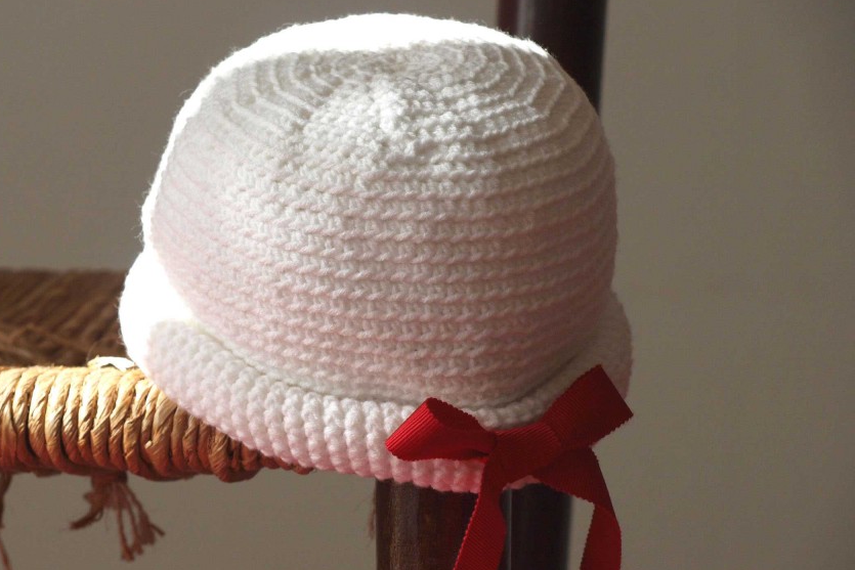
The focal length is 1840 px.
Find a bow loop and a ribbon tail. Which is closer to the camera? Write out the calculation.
Bow loop: at (440, 434), depth: about 62.0 cm
Ribbon tail: at (597, 541), depth: about 68.2 cm
Comparison: 62.0 < 68.2
Closer to the camera: bow loop
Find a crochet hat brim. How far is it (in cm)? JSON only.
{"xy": [317, 412], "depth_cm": 63.9}
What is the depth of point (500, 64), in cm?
65.9
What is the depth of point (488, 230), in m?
0.627
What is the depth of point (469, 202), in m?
0.624
